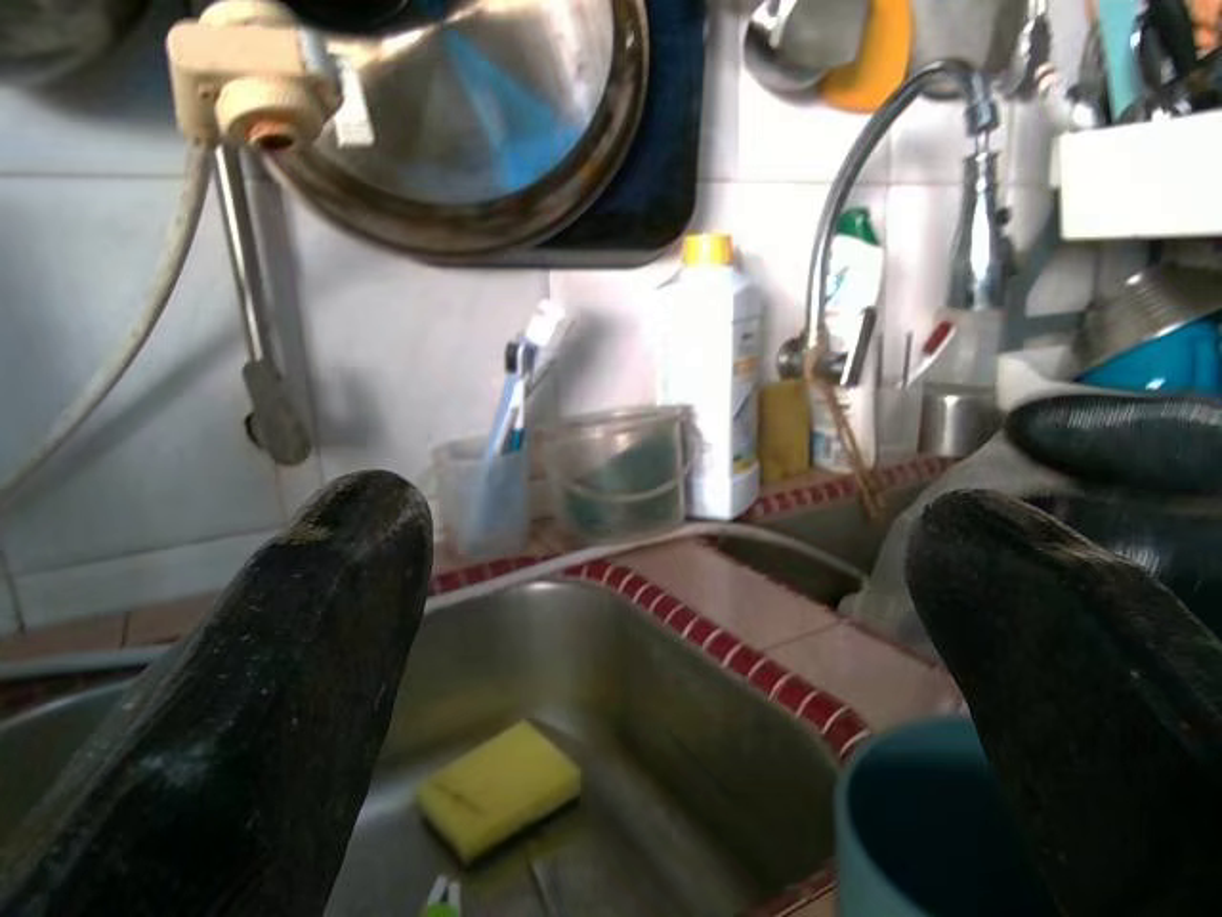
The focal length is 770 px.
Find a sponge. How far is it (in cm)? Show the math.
Pixel: (516, 778)
Edge pixels: (434, 828), (559, 752)
Apparent size = sqrt((559 - 434)**2 + (828 - 752)**2) = 146 px
Real size ~ 9.5 cm
Depth = focal length * real size / apparent size = 770 * 9.5 / 146 = 50.1 cm
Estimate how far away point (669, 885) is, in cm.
45.2
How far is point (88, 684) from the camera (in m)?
0.424
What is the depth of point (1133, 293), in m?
0.778
